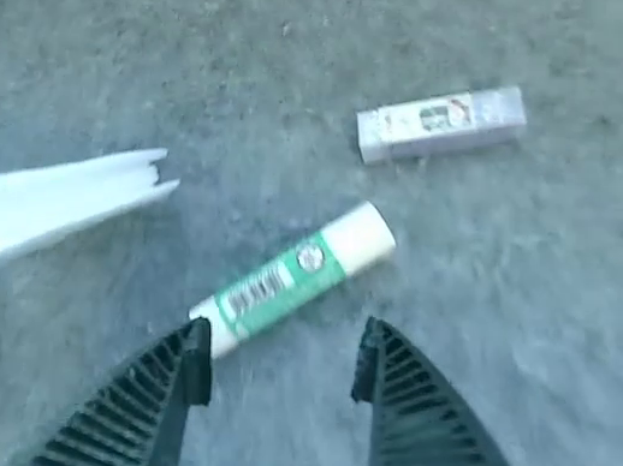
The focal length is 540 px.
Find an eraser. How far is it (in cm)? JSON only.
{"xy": [439, 123], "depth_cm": 20.0}
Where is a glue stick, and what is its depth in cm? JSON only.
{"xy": [292, 274], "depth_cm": 19.6}
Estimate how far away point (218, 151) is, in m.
0.242
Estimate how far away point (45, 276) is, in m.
0.250
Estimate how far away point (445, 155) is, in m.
0.211
